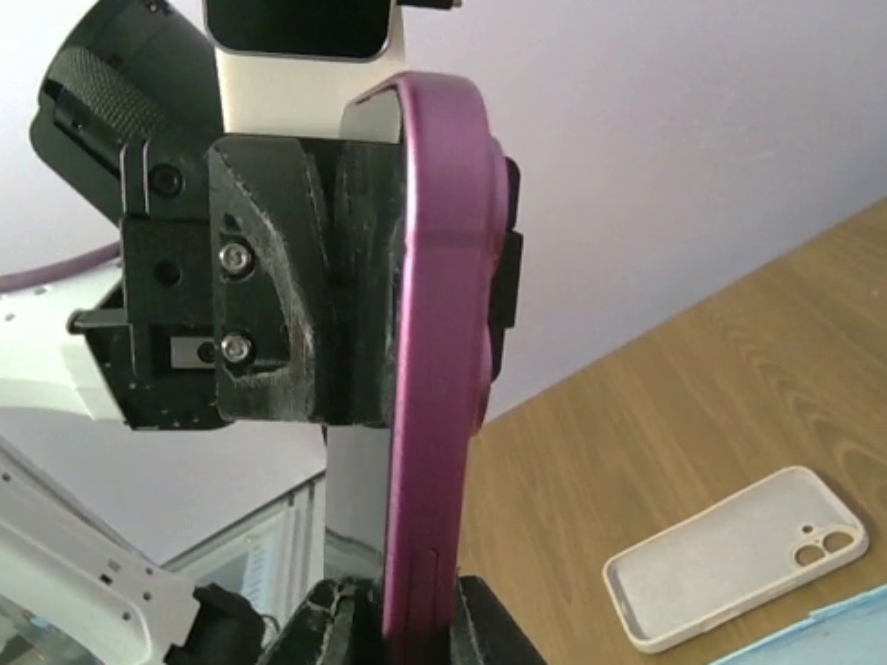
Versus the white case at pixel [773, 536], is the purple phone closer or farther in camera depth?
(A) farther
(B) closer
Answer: B
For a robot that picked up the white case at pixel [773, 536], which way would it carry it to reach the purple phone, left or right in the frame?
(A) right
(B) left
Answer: B
